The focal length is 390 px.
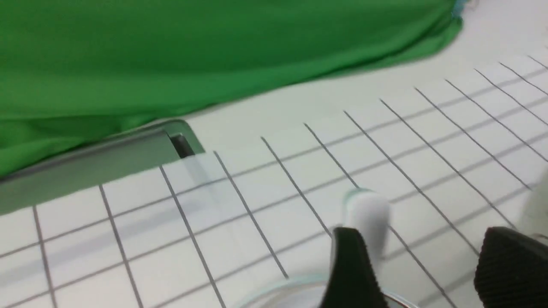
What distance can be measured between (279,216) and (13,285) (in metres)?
0.182

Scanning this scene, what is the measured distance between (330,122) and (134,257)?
0.211 metres

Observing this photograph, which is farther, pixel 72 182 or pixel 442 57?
pixel 442 57

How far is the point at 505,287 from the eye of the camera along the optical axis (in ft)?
0.353

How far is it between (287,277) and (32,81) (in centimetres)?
22.5

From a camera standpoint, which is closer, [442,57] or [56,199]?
[56,199]

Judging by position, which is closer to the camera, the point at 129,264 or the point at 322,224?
the point at 129,264

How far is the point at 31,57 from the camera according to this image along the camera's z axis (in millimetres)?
263

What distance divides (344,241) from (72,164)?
27.8 cm

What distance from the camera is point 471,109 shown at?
1.329 ft

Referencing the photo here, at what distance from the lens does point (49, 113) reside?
0.290 metres

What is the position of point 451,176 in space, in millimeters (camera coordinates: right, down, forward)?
(154, 15, 340)

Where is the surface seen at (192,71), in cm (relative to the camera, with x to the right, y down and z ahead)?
(-7.2, -7.6, 33.7)

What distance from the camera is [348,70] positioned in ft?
1.415

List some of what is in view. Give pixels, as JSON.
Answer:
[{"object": "spoon", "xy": [368, 214]}]

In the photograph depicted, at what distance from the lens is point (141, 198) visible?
0.298 meters

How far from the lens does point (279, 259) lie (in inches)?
10.80

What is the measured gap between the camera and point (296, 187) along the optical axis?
318mm
